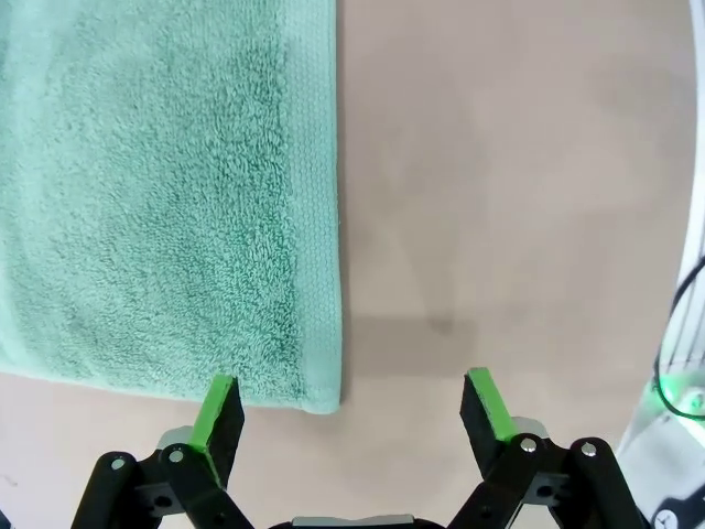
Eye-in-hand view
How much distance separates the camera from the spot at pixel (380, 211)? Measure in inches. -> 5.7 in
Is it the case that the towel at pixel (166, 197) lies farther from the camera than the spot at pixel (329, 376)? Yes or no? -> no
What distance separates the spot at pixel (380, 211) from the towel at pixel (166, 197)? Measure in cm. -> 8.4 cm
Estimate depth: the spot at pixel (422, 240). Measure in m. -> 0.147 m
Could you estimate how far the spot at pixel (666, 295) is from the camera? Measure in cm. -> 14.9 cm
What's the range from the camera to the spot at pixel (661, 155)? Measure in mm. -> 129 mm
